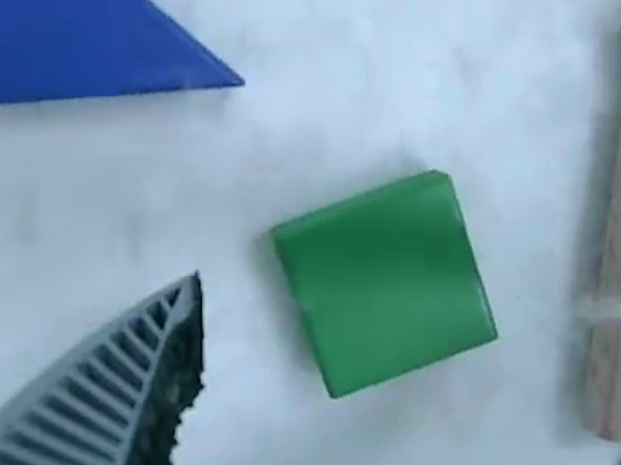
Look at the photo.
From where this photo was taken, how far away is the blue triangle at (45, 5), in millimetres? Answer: 119 millimetres
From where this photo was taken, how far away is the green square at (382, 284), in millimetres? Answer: 143 millimetres
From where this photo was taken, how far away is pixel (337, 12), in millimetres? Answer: 137 millimetres
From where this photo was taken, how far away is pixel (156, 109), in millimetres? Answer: 134 millimetres
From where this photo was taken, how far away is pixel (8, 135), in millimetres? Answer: 130 millimetres
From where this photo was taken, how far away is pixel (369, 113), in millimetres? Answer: 143 millimetres
